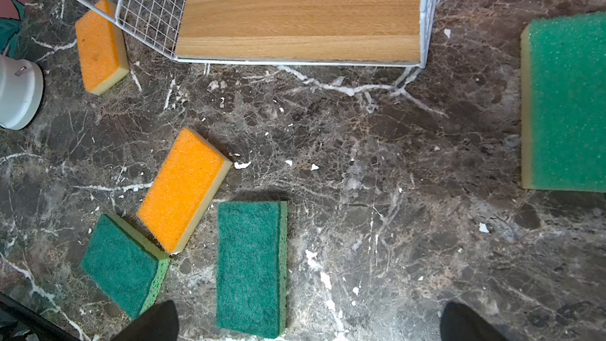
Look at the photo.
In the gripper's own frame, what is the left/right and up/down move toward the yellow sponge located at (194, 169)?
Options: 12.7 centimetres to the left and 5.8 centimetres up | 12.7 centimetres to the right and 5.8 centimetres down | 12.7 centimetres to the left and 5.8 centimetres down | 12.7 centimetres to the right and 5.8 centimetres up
12.7 centimetres to the left and 5.8 centimetres down

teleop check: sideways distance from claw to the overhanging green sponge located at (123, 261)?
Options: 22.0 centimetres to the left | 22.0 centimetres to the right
22.0 centimetres to the left

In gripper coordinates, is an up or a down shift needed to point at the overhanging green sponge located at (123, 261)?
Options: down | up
down

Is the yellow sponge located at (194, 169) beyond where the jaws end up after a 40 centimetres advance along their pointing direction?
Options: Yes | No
No

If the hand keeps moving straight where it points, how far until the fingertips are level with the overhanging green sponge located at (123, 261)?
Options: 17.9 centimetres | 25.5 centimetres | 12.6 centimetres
17.9 centimetres

